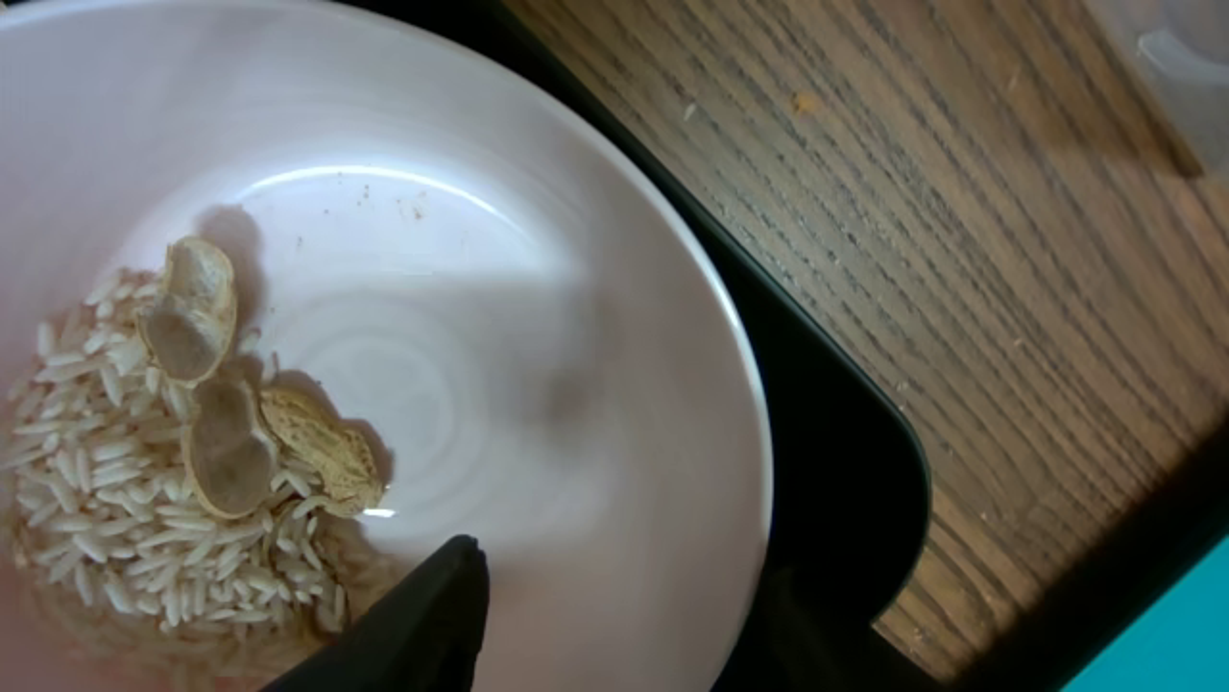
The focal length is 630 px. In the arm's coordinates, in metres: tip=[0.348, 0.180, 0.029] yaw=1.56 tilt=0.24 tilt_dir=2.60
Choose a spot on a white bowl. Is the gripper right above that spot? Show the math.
White bowl: pixel (475, 270)
Where the gripper would land: (599, 513)
Offset right in the picture ≈ -0.020 m
Offset up in the picture ≈ 0.043 m
Picture right, in the arm's axes = (cos(yaw), sin(yaw)) = (cos(1.56), sin(1.56)) = (0.011, 1.000)
Picture up, in the arm's axes = (-sin(yaw), cos(yaw)) = (-1.000, 0.011)
Move = offset right * picture right + offset up * picture up = -0.020 * (0.011, 1.000) + 0.043 * (-1.000, 0.011) = (-0.043, -0.020) m
Goal = tip + move = (0.348, 0.180) + (-0.043, -0.020) = (0.305, 0.160) m
Length of the move = sqrt((-0.043)^2 + (-0.020)^2) = 0.047 m
Lined up (within 0.02 m)? 0.047 >= 0.02, so no
